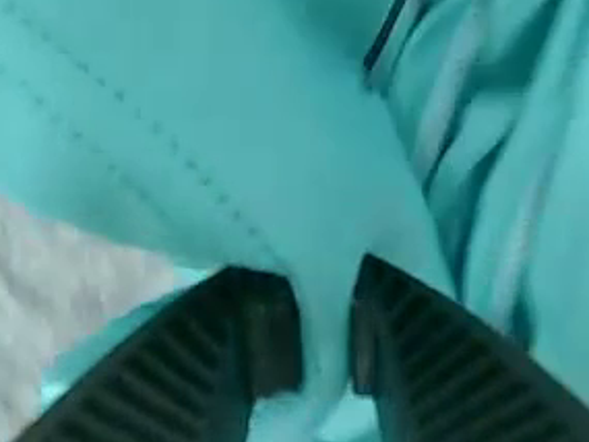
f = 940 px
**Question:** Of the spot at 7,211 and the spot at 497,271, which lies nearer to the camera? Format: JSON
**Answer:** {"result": "spot at 497,271"}

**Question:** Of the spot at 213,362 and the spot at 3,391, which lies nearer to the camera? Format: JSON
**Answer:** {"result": "spot at 213,362"}

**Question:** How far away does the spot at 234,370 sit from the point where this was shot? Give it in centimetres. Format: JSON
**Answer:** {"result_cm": 11.3}

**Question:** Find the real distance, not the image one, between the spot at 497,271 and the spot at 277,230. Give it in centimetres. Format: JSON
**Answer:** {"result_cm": 7.3}

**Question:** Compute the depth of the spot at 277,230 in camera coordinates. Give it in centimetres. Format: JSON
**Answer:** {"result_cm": 12.5}

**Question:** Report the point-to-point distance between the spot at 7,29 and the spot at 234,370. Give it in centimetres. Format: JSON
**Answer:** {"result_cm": 4.9}

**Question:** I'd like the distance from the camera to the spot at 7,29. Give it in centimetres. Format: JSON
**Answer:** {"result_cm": 11.4}

